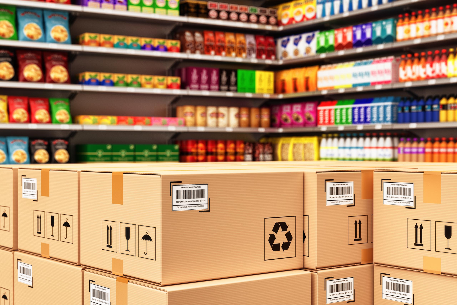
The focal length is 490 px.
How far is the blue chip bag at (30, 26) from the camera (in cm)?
416.8
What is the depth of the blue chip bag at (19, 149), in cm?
413.3
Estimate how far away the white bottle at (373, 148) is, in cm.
457.8
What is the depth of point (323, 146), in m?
5.04
